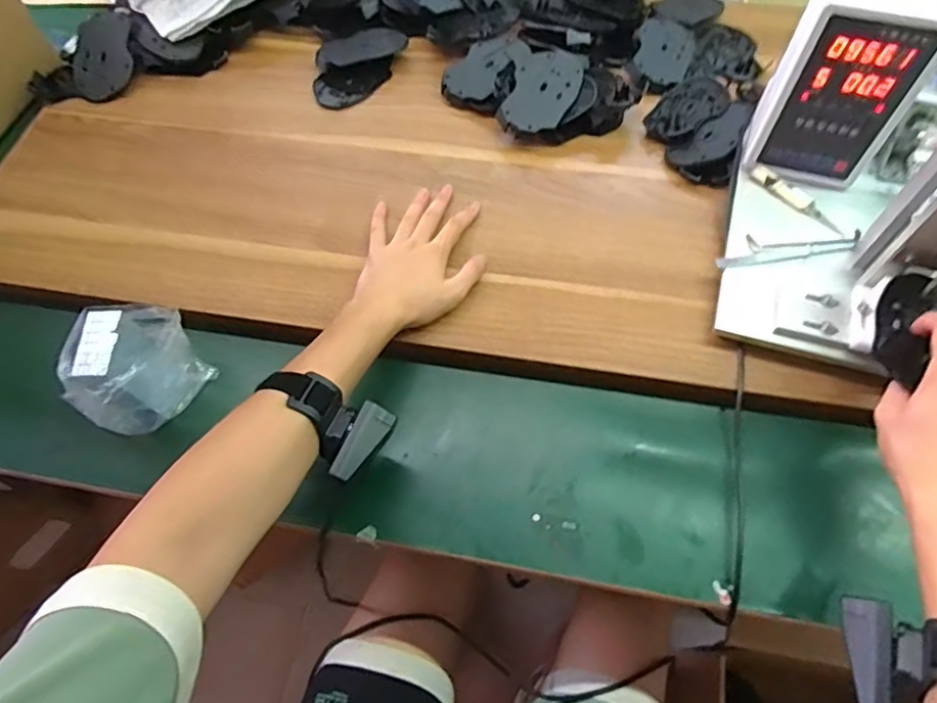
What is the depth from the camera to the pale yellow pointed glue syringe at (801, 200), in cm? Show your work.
Edges: (748, 171), (843, 233)
Actual span across the view ~ 11.5 cm
Span in the image = sqrt((843 - 748)**2 + (233 - 171)**2) = 113 px
Focal length ~ 590 px
Depth = focal length * actual span / span in the image = 590 * 11.5 / 113 = 60.0 cm
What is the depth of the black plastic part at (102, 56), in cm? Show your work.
Edges: (102, 11), (102, 102)
Actual span across the view ~ 11.5 cm
Span in the image = 102 - 11 = 91 px
Depth = focal length * actual span / span in the image = 590 * 11.5 / 91 = 74.6 cm
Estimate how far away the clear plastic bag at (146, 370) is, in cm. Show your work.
Edges: (55, 370), (218, 370)
Actual span across the view ~ 14.6 cm
Span in the image = 218 - 55 = 163 px
Depth = focal length * actual span / span in the image = 590 * 14.6 / 163 = 52.8 cm
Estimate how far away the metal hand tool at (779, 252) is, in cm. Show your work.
Edges: (718, 259), (858, 240)
Actual span across the view ~ 13.7 cm
Span in the image = sqrt((858 - 718)**2 + (259 - 240)**2) = 141 px
Depth = focal length * actual span / span in the image = 590 * 13.7 / 141 = 57.3 cm
